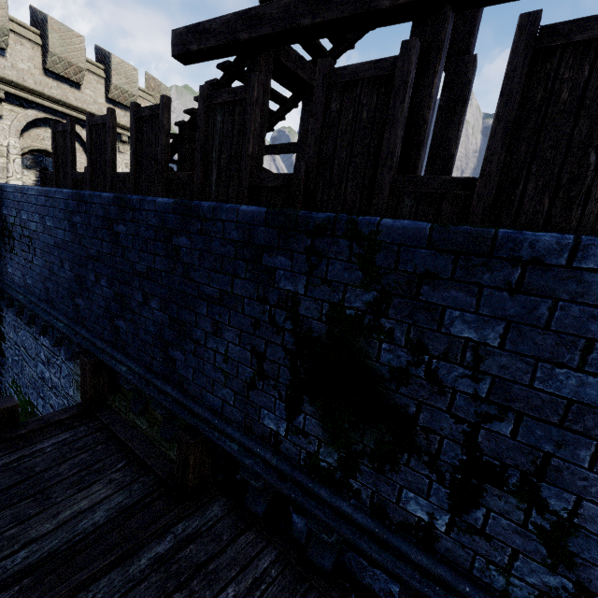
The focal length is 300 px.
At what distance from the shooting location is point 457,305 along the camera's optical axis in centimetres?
203

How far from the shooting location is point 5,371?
452 inches

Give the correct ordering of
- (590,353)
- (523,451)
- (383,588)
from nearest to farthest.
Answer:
(590,353) → (523,451) → (383,588)

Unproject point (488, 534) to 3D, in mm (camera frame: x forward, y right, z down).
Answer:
(2078, 1315, 1640)

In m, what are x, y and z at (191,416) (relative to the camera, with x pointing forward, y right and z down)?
(4.12, -1.49, 1.62)

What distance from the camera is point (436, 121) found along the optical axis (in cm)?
448

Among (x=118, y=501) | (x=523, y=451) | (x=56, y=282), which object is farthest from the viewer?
(x=56, y=282)

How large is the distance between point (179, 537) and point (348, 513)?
7.64ft

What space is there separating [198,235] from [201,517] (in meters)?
3.60

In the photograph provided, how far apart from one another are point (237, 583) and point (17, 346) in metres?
11.3

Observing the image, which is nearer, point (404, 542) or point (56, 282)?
point (404, 542)

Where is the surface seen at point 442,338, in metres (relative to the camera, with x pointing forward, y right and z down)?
(2.10, 1.01, 0.28)

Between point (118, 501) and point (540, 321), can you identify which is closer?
point (540, 321)

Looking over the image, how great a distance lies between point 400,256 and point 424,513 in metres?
1.99

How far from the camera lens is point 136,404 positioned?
215 inches

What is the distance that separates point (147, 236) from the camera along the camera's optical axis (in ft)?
13.3

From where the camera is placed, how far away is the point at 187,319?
376 centimetres

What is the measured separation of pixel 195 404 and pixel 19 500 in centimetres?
265

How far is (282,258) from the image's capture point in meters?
2.81

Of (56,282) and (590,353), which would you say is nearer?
(590,353)

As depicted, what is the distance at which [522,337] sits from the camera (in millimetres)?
1845

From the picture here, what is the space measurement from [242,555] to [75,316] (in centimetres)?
506

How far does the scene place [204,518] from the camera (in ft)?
12.8
